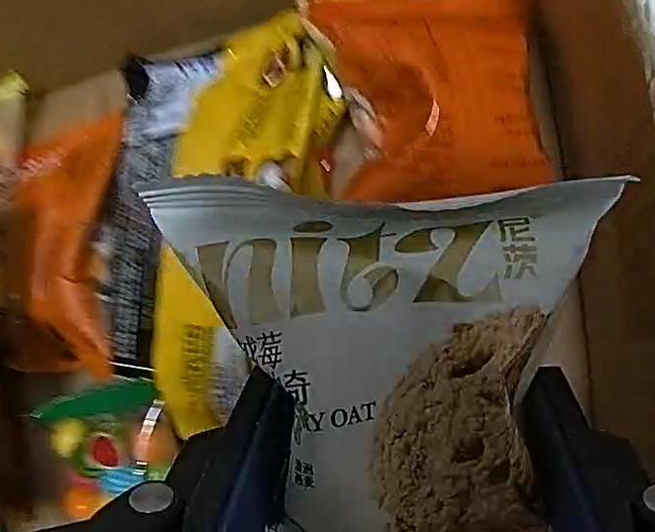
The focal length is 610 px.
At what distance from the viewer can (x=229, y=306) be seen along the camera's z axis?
11.1 centimetres

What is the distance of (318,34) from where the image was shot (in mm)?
189

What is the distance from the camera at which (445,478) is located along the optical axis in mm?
95

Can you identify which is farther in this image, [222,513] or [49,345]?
[49,345]

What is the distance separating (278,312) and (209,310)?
3.90 inches

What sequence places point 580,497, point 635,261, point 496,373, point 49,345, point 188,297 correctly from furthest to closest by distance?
point 49,345
point 188,297
point 635,261
point 496,373
point 580,497

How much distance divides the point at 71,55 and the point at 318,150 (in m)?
0.150

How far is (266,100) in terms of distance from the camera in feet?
0.690

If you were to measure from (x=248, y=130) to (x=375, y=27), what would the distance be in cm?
5.6

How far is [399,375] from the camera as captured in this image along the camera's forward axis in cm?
10.0

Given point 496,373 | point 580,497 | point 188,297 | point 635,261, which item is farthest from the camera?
point 188,297

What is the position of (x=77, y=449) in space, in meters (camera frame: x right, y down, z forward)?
(-0.100, 0.073, 0.222)

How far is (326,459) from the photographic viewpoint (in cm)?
10.2

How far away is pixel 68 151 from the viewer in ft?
0.853

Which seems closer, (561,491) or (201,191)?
(561,491)

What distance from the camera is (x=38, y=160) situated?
0.270 m

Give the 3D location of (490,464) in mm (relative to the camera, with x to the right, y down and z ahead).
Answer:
(26, 33, 94)

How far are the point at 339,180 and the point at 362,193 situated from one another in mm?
21

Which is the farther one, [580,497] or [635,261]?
[635,261]

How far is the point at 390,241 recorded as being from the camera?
0.104 metres

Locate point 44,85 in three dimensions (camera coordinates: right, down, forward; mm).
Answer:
(-150, -90, 284)

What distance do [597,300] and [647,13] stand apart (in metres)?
0.094
